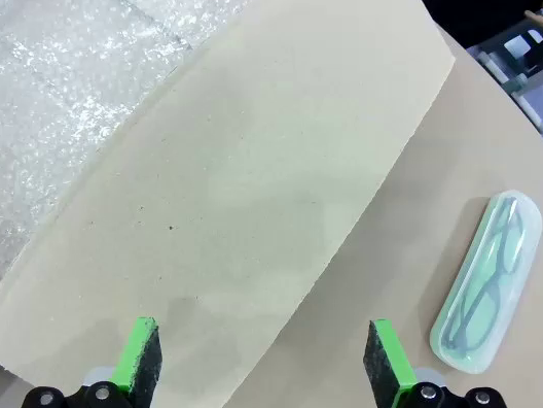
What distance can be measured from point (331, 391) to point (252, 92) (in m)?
0.207

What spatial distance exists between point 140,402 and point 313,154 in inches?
5.51

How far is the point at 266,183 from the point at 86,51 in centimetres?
17.5

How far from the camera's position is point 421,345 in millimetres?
260

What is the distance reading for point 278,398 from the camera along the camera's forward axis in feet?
0.773

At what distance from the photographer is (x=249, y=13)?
16.1cm

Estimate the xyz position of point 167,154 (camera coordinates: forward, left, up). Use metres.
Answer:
(0.153, 0.044, 0.021)

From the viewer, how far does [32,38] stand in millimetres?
228

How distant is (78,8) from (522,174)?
1.365 ft

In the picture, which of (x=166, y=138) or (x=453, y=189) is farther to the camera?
(x=453, y=189)

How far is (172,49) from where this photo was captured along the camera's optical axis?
242 millimetres

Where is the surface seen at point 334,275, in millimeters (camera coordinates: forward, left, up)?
(253, -44, -50)

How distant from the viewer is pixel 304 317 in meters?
0.246

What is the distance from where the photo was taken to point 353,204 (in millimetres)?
208

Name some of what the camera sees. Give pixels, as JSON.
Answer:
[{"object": "mint green glasses case", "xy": [490, 282]}]

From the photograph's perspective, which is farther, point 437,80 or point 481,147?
point 481,147

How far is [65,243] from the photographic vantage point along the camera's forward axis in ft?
0.447

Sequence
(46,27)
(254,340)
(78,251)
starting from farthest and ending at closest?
(46,27), (254,340), (78,251)
